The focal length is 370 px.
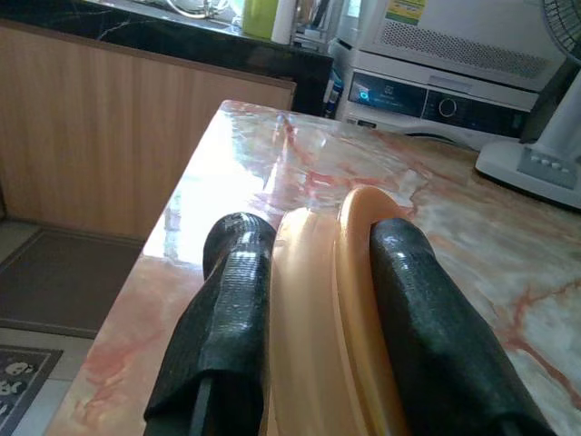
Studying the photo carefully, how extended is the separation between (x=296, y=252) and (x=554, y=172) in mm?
747

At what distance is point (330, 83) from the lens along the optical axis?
3.383ft

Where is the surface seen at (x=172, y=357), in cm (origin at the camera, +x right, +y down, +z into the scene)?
(-2.2, 2.5, 6.4)

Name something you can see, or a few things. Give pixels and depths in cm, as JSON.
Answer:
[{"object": "plate", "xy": [318, 309], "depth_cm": 7.3}]

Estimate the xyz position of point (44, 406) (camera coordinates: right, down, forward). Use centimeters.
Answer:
(-56.4, 42.4, 80.7)

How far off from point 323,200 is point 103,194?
97.2 cm

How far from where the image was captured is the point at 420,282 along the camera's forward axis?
0.228 feet

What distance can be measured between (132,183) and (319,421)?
1.223 m

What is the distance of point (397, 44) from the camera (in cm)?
91.8

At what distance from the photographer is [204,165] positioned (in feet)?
1.549

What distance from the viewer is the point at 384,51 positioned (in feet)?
3.063

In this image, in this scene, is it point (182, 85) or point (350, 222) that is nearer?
point (350, 222)

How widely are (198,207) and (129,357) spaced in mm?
191

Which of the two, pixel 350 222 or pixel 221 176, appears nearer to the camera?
pixel 350 222

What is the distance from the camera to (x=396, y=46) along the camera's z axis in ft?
3.030

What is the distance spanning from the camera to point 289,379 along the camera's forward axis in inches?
2.70

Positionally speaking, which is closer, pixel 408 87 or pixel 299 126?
pixel 299 126

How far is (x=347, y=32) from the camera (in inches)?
41.46
